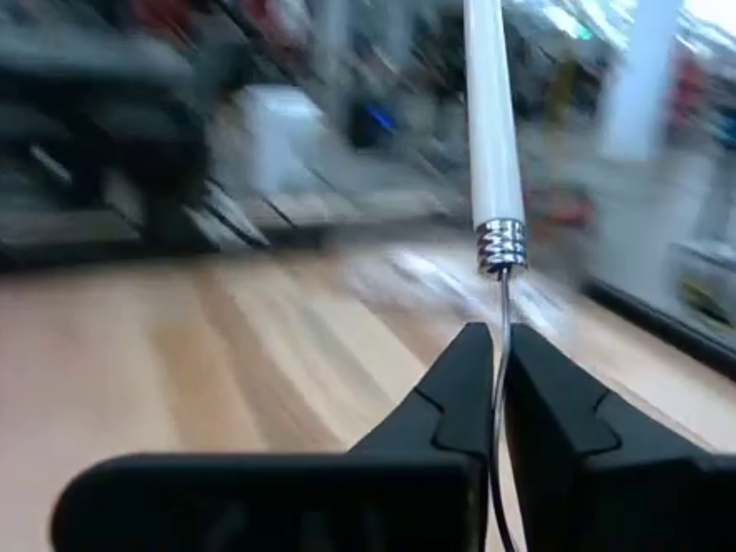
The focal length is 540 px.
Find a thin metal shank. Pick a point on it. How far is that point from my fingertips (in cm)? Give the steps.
Where the fingertips would meet: at (496, 346), depth ≈ 10.9 cm
Thin metal shank: at (500, 233), depth ≈ 10.6 cm
Ahead = object depth - fingertip depth = 10.6 - 10.9 = -0.3 cm
Right of the fingertips ≈ 0.0 cm
Down from the fingertips ≈ -2.3 cm
Straight-line distance = sqrt(ahead^2 + right^2 + down^2) = sqrt((-0.3)^2 + 0.0^2 + (-2.3)^2) = 2.3 cm
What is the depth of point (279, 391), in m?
0.37
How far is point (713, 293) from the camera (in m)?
2.78
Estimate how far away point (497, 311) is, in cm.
52.5
